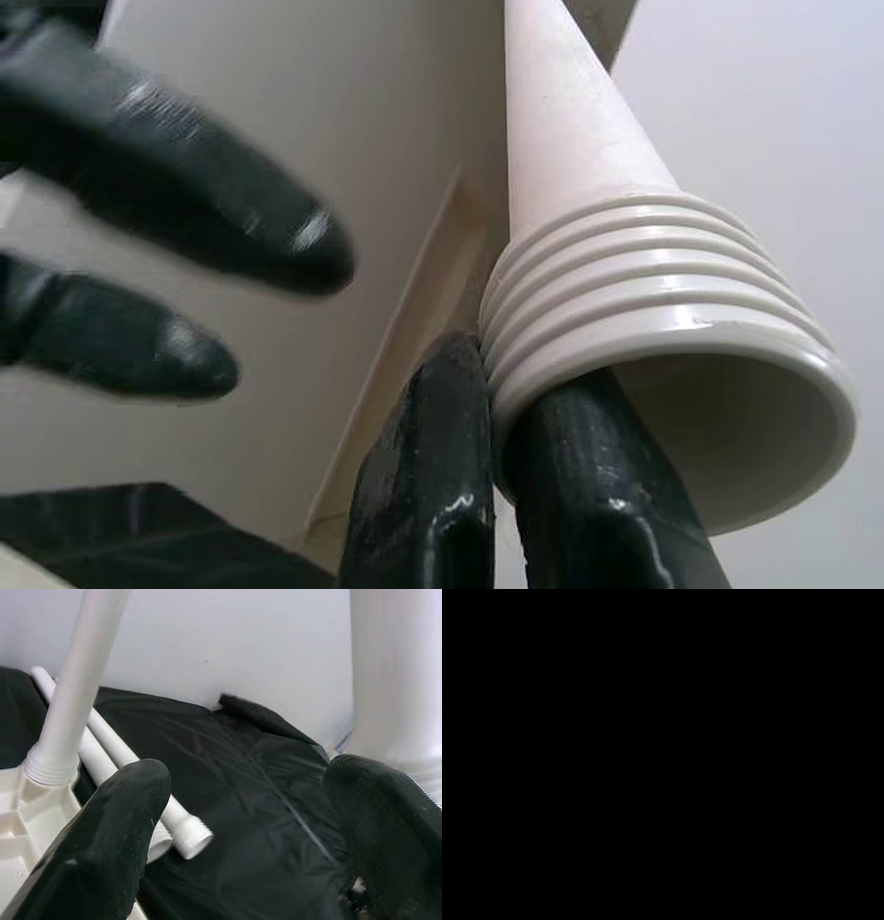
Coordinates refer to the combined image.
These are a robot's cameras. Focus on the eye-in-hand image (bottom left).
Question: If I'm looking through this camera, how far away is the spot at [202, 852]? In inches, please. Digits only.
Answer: 16.0

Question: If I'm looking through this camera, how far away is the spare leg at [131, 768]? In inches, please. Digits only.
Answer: 3.4

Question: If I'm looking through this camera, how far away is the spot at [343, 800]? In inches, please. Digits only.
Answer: 3.5

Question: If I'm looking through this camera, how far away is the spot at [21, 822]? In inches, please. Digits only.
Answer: 10.2

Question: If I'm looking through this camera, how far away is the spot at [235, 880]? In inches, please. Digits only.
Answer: 15.7

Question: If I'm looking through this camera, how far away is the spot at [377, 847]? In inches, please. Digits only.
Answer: 2.8

